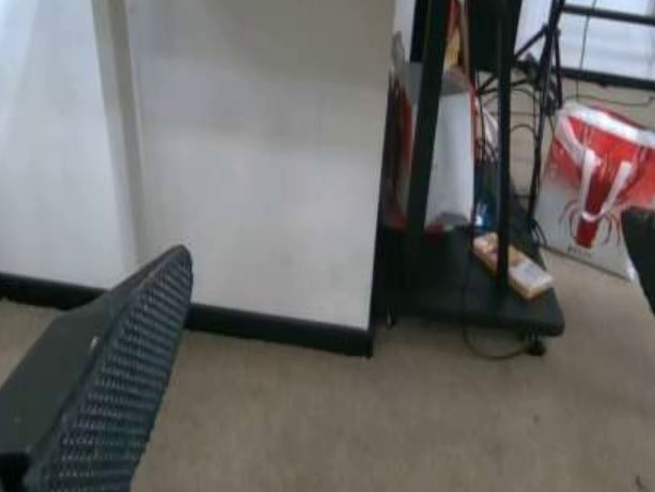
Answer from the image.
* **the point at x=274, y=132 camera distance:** 89.5 cm
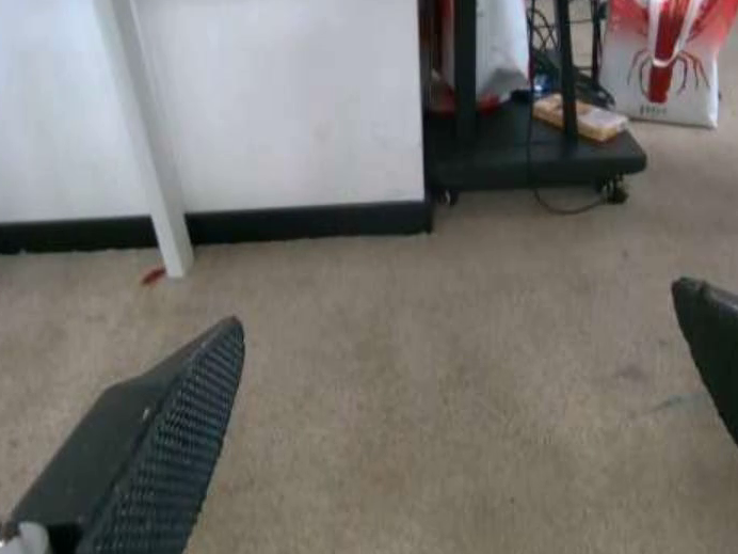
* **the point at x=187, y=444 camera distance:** 9.3 cm
